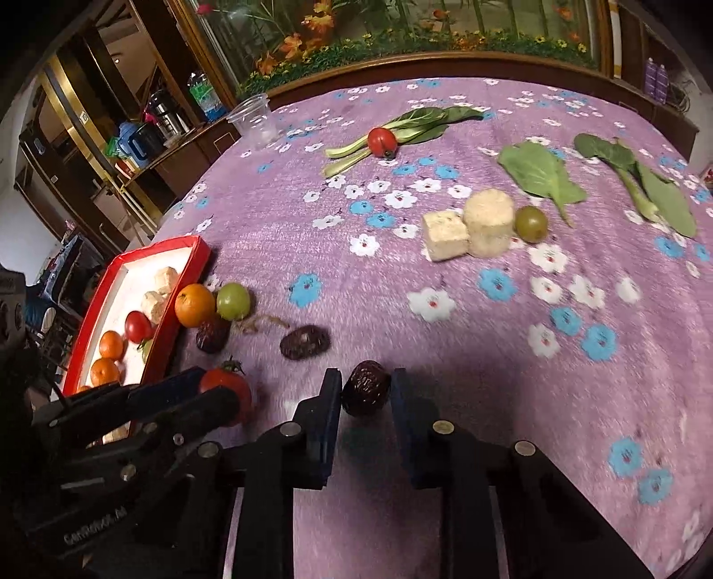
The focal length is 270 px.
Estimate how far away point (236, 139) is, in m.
1.118
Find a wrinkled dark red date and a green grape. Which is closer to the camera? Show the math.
Wrinkled dark red date: pixel (366, 389), depth ≈ 11.8 cm
Green grape: pixel (531, 224), depth ≈ 14.4 cm
Comparison: 11.8 < 14.4
Closer: wrinkled dark red date
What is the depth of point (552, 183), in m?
0.167
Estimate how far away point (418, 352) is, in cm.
14.2
